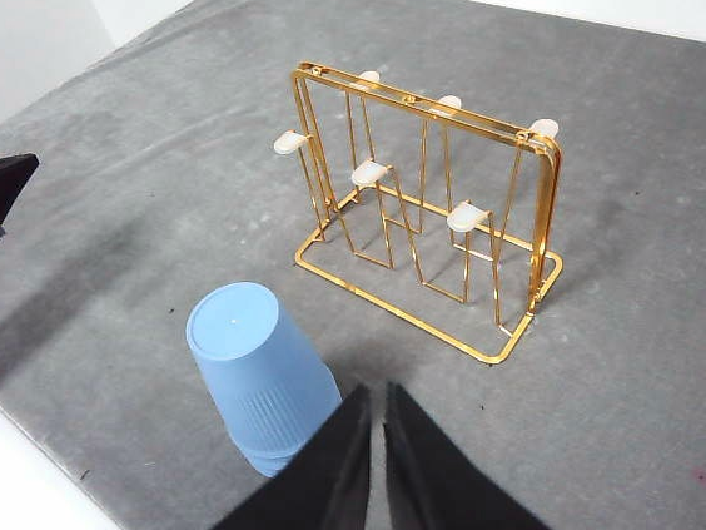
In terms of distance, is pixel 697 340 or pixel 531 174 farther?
pixel 531 174

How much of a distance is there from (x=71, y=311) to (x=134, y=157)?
0.773 ft

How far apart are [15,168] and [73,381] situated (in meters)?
0.190

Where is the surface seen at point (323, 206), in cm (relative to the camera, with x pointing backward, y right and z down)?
(-57.0, -3.0, -5.9)

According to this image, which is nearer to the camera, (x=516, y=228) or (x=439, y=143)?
(x=516, y=228)

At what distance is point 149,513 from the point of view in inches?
16.61

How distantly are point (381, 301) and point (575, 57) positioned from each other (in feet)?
1.418

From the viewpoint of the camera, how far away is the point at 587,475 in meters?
0.384

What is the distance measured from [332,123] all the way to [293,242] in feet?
0.645

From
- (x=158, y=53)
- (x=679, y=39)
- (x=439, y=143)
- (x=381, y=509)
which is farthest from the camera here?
(x=158, y=53)

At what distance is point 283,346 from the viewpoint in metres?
0.263

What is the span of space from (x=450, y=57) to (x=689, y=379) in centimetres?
50.6

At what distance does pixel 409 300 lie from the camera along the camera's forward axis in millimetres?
505

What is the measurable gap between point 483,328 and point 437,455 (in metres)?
0.396

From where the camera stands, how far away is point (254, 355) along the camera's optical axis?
0.819 ft

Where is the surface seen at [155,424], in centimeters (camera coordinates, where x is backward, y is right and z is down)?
(-46.9, -16.1, 13.0)

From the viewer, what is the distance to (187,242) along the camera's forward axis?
23.77 inches

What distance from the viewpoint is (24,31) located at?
1.379 m

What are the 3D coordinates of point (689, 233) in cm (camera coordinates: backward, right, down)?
(-49.9, 30.2, -2.8)

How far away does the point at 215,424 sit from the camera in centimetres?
46.0

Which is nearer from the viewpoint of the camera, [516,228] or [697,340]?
[697,340]

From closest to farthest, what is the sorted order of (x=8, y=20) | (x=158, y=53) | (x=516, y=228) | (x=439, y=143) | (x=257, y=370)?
(x=257, y=370) < (x=516, y=228) < (x=439, y=143) < (x=158, y=53) < (x=8, y=20)

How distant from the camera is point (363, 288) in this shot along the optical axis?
523 millimetres
